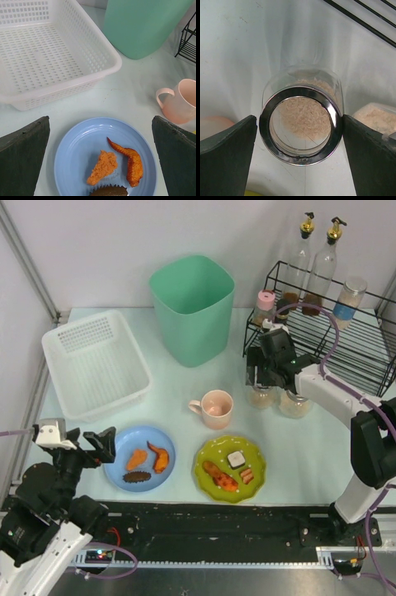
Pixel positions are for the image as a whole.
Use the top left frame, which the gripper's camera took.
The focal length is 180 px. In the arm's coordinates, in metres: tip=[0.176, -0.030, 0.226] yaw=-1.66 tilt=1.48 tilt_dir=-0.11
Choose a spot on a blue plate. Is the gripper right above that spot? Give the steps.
Blue plate: at (83, 147)
Spot straight below the gripper: (74, 174)
Gap right in the image ≈ 0.013 m
Gap up in the image ≈ 0.051 m
Image right, in the arm's axes = (cos(yaw), sin(yaw)) = (cos(-1.66), sin(-1.66)) = (-0.089, -0.996)
Image up, in the arm's axes = (-sin(yaw), cos(yaw)) = (0.996, -0.089)
Move = gap right * image right + gap up * image up = 0.013 * (-0.089, -0.996) + 0.051 * (0.996, -0.089) = (0.050, -0.017) m
New position = tip + move = (0.176, -0.030) + (0.050, -0.017) = (0.226, -0.047) m
Distance to move = sqrt(0.050^2 + (-0.017)^2) = 0.053 m
Lined up (within 0.02 m)? 0.053 >= 0.02, so no
